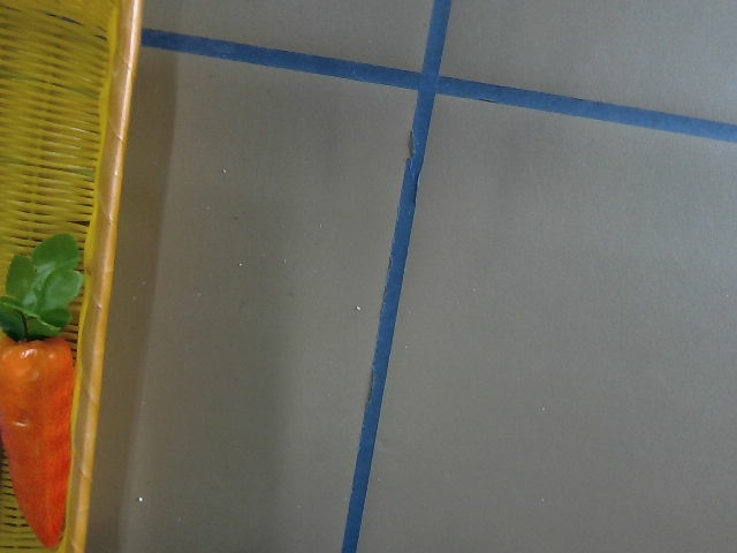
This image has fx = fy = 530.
(1) For this image, determine the depth of the point at x=428, y=328. Reply in plain English.
Solution: The distance from the camera to the point at x=428, y=328 is 33.5 centimetres.
(2) For this image, determine the depth of the point at x=682, y=92. Reply in plain English.
Solution: The distance from the camera to the point at x=682, y=92 is 31.3 centimetres.
(3) For this image, determine the depth of the point at x=584, y=46. Reply in plain English.
Solution: The distance from the camera to the point at x=584, y=46 is 31.0 centimetres.
(4) For this image, determine the depth of the point at x=711, y=522. Reply in plain English.
Solution: The distance from the camera to the point at x=711, y=522 is 35.5 centimetres.
(5) For this image, determine the depth of the point at x=587, y=154. Reply in plain English.
Solution: The distance from the camera to the point at x=587, y=154 is 31.9 centimetres.
(6) For this image, determine the depth of the point at x=61, y=48. Reply in plain English.
Solution: The distance from the camera to the point at x=61, y=48 is 30.0 centimetres.
